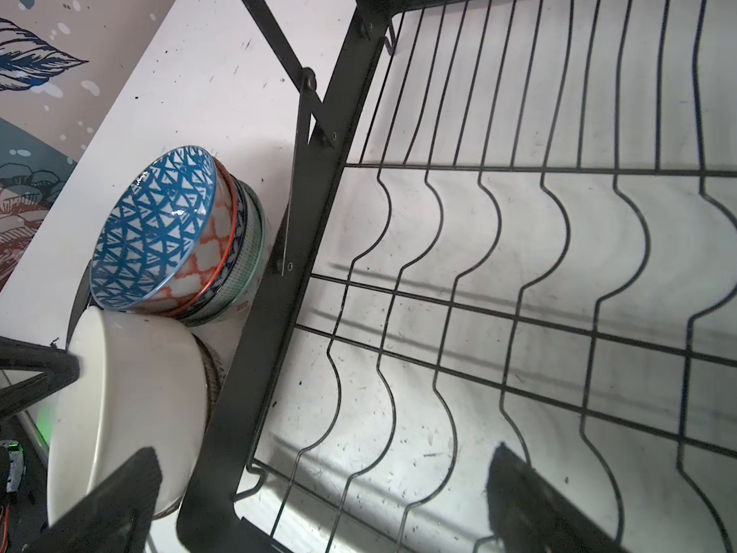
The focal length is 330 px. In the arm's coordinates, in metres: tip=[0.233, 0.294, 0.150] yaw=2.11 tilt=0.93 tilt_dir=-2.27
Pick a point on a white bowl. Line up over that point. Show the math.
White bowl: pixel (133, 405)
Where the gripper would land: (404, 441)
Offset right in the image ≈ -0.113 m
Offset up in the image ≈ 0.018 m
Image right, in the arm's axes = (cos(yaw), sin(yaw)) = (cos(2.11), sin(2.11)) = (-0.513, 0.858)
Image up, in the arm's axes = (-sin(yaw), cos(yaw)) = (-0.858, -0.513)
Move = offset right × image right + offset up × image up = -0.113 × (-0.513, 0.858) + 0.018 × (-0.858, -0.513) = (0.043, -0.106) m
Goal = tip + move = (0.233, 0.294) + (0.043, -0.106) = (0.276, 0.188) m
Length of the move = √(0.043² + (-0.106)²) = 0.114 m
Lined up already (within 0.02 m)? 0.114 ≥ 0.02, so no
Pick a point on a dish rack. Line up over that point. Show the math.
Dish rack: pixel (534, 285)
Where the gripper would land: (404, 441)
Offset right in the image ≈ 0.085 m
Offset up in the image ≈ 0.077 m
Image right, in the arm's axes = (cos(yaw), sin(yaw)) = (cos(2.11), sin(2.11)) = (-0.513, 0.858)
Image up, in the arm's axes = (-sin(yaw), cos(yaw)) = (-0.858, -0.513)
Move = offset right × image right + offset up × image up = 0.085 × (-0.513, 0.858) + 0.077 × (-0.858, -0.513) = (-0.110, 0.033) m
Goal = tip + move = (0.233, 0.294) + (-0.110, 0.033) = (0.123, 0.327) m
Length of the move = √((-0.110)² + 0.033²) = 0.115 m
Lined up already (within 0.02 m)? 0.115 ≥ 0.02, so no
